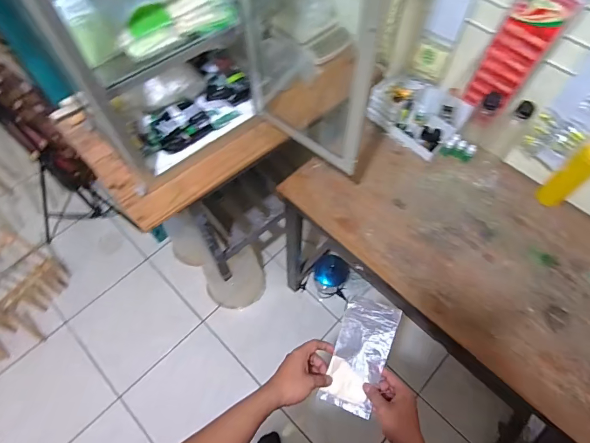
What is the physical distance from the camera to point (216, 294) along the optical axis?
5.004 feet

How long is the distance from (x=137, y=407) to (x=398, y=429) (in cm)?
114.5

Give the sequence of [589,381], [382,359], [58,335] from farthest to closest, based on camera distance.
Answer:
[58,335] > [589,381] > [382,359]

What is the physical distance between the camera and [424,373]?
141.9cm

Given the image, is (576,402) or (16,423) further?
(16,423)

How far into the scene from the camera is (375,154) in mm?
986

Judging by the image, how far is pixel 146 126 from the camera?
2.584ft

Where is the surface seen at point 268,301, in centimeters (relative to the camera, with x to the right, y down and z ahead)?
(-10.9, 33.4, 153.4)

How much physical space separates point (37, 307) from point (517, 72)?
1796 mm

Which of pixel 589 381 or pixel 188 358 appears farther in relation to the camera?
pixel 188 358

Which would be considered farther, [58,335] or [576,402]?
[58,335]

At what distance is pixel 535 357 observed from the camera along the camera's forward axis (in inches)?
30.07

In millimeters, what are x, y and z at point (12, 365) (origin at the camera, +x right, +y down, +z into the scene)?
(-1081, 553, 1414)

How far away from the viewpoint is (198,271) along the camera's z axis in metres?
1.533

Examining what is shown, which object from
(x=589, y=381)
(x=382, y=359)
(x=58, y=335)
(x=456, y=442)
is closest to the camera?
(x=382, y=359)

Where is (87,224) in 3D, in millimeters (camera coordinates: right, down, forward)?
(-931, 16, 1659)

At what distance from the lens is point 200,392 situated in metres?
1.417

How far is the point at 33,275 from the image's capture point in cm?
150.1

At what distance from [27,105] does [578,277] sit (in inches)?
67.95

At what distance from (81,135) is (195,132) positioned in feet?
0.994

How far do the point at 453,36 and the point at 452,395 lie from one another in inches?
47.23

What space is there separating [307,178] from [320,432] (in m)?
1.621

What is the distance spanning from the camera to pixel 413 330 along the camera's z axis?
4.832 feet
